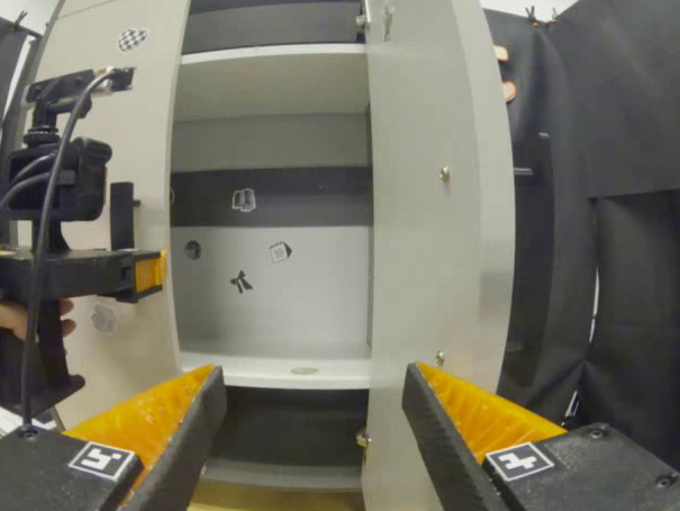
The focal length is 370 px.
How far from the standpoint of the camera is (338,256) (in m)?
0.683

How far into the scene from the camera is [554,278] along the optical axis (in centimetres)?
93.8

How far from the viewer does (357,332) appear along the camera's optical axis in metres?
0.701

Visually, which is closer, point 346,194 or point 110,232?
point 110,232

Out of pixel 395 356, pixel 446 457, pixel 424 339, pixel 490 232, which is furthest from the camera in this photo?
pixel 395 356

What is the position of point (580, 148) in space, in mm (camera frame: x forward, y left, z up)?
(893, -758, 356)

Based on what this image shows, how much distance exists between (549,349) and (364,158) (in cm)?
88.2

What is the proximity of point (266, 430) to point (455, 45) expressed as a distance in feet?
2.204

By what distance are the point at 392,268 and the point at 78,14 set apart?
629 millimetres

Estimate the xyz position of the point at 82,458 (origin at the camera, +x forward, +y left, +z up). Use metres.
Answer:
(0.060, 0.063, -0.061)

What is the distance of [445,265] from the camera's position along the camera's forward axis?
6.53 inches

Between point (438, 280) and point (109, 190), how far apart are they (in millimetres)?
344

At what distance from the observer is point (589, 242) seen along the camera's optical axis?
0.912 m

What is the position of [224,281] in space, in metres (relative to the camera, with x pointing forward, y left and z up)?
(0.690, 0.229, -0.062)

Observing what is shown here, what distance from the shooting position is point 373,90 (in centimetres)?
36.1

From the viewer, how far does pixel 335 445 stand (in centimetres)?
56.0

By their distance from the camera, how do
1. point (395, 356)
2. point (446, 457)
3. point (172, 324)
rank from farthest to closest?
point (172, 324) → point (395, 356) → point (446, 457)

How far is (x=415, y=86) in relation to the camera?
0.195 meters

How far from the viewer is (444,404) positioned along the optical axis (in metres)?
0.121

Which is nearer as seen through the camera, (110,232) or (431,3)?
(431,3)

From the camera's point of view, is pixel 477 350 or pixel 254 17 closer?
pixel 477 350

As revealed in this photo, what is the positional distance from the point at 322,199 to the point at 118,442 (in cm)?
61.7

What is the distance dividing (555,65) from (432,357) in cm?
123.7
